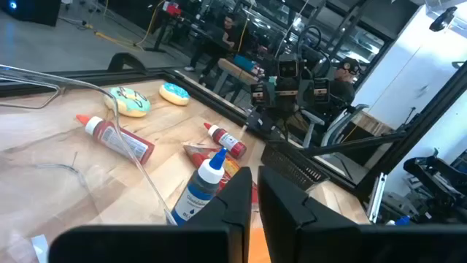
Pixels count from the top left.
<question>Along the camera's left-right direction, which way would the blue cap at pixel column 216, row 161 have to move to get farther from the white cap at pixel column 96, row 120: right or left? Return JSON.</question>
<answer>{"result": "right"}</answer>
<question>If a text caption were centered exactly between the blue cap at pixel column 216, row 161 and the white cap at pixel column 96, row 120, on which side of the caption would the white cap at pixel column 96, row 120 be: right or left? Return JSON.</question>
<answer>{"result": "left"}</answer>
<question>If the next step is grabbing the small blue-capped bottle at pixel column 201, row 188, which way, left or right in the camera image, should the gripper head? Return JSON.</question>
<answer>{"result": "left"}</answer>
